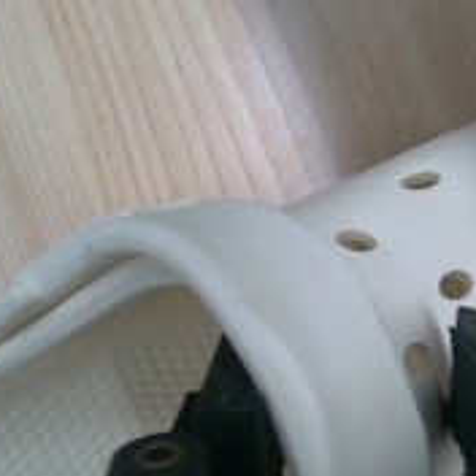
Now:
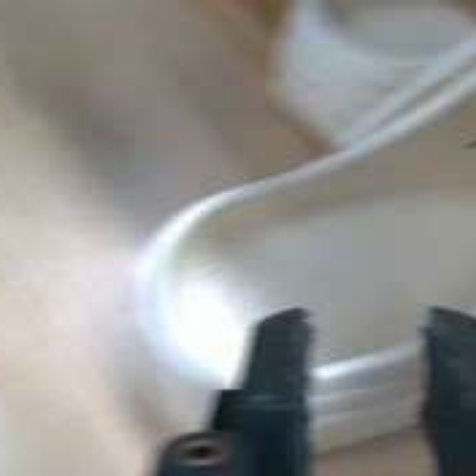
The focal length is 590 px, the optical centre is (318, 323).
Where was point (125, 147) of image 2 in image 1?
out of view
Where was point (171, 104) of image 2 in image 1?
out of view
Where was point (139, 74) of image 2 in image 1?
out of view
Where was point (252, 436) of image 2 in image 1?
on the gripper
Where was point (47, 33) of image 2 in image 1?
out of view
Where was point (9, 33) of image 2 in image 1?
out of view
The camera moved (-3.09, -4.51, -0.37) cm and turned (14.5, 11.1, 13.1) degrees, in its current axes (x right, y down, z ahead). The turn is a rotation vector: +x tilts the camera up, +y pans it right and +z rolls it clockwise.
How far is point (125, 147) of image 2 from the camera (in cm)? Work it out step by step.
Match in image 1: out of view, so can't triangulate
Estimated depth ≈ 26.0 cm
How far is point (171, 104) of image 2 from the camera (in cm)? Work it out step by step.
Match in image 1: out of view, so can't triangulate
Estimated depth ≈ 27.7 cm
